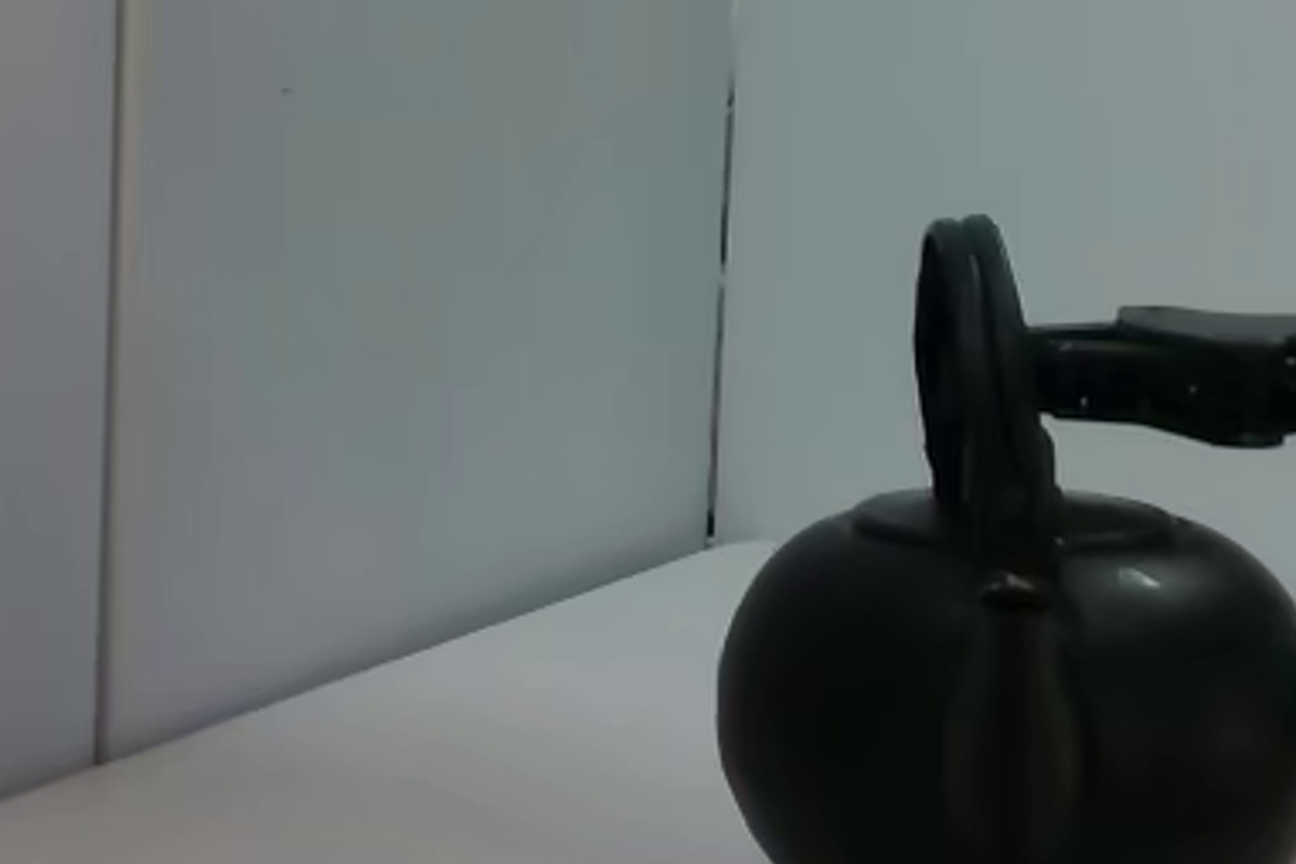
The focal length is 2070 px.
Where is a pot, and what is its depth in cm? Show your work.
Location: (1025, 733)
Edge pixels: (756, 835), (1161, 514)
Size in the image = √((1161 - 756)² + (835 - 514)²) = 517 px
Real size ≈ 10.9 cm
Distance = focal length × real size / size in the image = 2070 × 10.9 / 517 = 43.6 cm
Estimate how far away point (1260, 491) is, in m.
0.886
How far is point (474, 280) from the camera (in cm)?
80.4
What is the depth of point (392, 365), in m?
0.762
